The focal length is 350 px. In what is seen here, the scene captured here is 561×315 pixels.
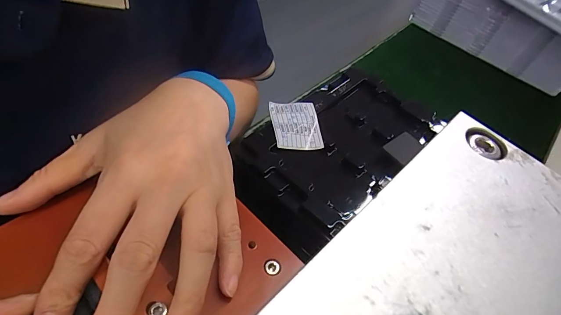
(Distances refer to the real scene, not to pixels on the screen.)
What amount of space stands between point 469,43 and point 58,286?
680 mm

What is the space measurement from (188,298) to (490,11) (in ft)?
2.148

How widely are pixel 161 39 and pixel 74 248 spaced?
0.496 ft

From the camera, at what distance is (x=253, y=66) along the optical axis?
1.195 ft

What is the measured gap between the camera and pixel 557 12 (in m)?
0.501

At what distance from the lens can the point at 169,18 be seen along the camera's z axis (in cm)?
24.1

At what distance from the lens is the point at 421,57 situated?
590 millimetres

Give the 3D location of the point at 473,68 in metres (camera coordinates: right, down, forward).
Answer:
(0.346, -0.160, 0.620)

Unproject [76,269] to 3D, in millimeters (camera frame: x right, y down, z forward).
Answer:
(-90, 50, 153)

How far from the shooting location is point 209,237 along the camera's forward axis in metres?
0.162

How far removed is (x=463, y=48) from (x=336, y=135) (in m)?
0.373

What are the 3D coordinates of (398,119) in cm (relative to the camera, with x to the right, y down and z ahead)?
(13.6, -4.4, 39.9)

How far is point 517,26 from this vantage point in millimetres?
554

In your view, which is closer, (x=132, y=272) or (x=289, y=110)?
(x=132, y=272)

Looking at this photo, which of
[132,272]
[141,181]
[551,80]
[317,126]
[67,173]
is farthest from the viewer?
[551,80]

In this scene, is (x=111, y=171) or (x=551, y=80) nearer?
(x=111, y=171)

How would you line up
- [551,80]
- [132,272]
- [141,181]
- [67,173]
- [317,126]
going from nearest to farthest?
1. [132,272]
2. [141,181]
3. [67,173]
4. [317,126]
5. [551,80]

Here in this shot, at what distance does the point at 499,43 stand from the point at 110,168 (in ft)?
2.137

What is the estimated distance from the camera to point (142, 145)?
0.592 feet

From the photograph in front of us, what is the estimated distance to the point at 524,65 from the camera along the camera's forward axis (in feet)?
1.882

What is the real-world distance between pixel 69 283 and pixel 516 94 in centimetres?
70.8

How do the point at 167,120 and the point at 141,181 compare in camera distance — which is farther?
the point at 167,120

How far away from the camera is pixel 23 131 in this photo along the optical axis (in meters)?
0.196
